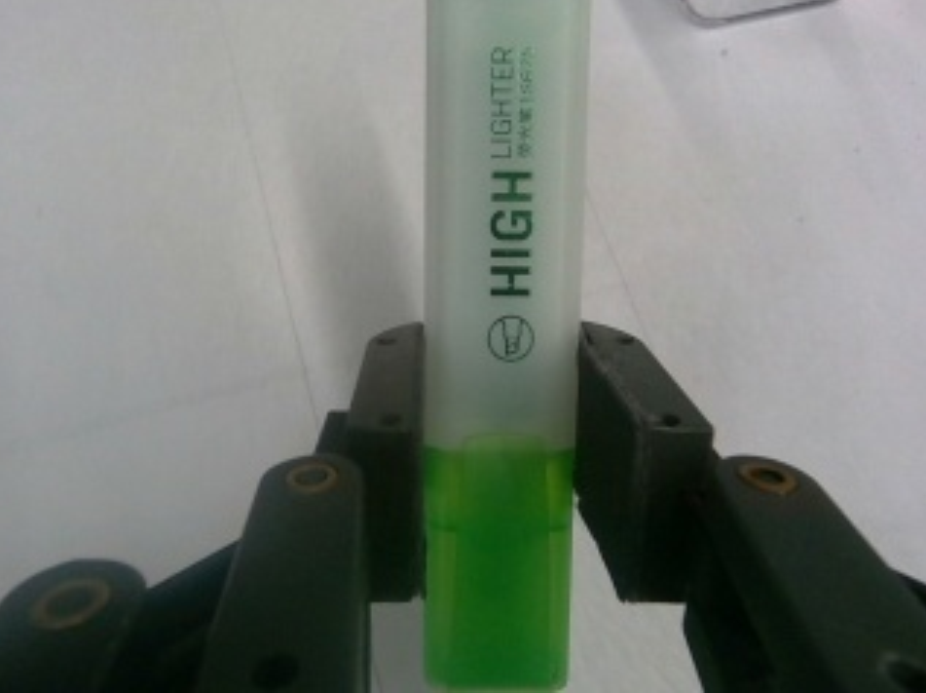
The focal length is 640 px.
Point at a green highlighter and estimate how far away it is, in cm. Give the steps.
Location: (506, 36)
Endpoints: (428, 340), (577, 341)
Span in pixels = √((577 - 428)² + (341 - 340)²) = 149 px
True span ≈ 2.0 cm
Depth = focal length × true span / span in pixels = 640 × 2.0 / 149 = 8.6 cm
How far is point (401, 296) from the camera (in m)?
0.177
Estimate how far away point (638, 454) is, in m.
0.072
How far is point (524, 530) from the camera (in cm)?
8.3
